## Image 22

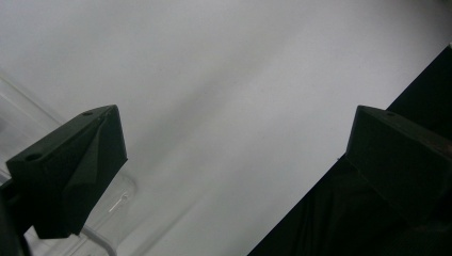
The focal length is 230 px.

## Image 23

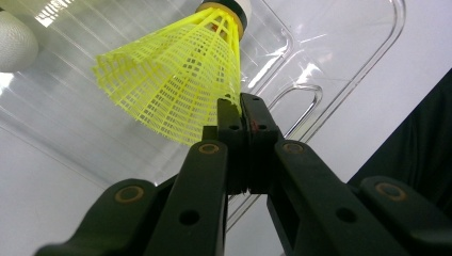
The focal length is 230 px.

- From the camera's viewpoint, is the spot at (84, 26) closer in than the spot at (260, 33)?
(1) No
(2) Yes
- (2) Yes
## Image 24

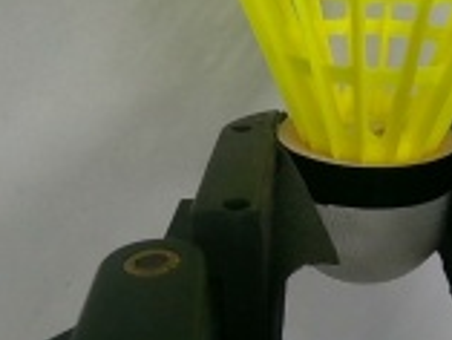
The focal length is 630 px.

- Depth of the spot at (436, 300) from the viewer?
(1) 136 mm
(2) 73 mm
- (1) 136 mm
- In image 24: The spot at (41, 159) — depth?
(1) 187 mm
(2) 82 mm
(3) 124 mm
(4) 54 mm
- (3) 124 mm
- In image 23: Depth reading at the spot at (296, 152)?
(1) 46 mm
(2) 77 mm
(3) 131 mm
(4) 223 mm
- (2) 77 mm
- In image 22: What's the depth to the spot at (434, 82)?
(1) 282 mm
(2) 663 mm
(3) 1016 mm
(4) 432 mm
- (1) 282 mm
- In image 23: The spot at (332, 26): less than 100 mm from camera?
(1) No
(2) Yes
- (1) No
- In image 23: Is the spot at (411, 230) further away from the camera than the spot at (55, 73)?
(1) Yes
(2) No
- (2) No
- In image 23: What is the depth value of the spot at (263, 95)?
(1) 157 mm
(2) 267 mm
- (1) 157 mm
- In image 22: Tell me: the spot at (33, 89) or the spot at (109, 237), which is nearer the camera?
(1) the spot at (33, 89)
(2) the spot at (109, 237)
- (1) the spot at (33, 89)
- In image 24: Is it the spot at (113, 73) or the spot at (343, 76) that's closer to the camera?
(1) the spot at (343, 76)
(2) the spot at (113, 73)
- (1) the spot at (343, 76)
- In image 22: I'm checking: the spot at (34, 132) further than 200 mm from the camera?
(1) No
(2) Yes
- (1) No
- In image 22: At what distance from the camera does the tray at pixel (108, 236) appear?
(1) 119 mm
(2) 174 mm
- (2) 174 mm
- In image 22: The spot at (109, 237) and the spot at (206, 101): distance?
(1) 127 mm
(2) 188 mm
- (1) 127 mm
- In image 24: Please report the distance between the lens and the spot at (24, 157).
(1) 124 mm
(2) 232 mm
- (1) 124 mm
